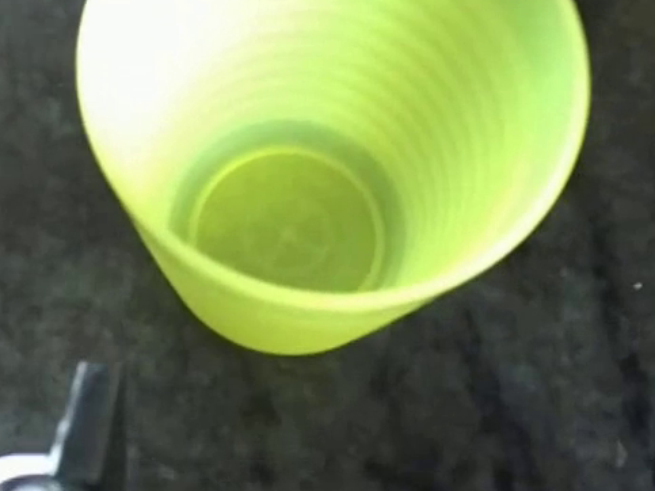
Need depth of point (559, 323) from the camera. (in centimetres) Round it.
23 centimeters
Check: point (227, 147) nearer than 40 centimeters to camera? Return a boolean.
true
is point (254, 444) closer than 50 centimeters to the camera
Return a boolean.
true
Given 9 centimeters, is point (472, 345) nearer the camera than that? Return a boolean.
false
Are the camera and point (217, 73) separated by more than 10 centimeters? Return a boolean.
true
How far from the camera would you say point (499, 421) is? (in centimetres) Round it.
22 centimeters
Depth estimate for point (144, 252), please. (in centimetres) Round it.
23 centimeters
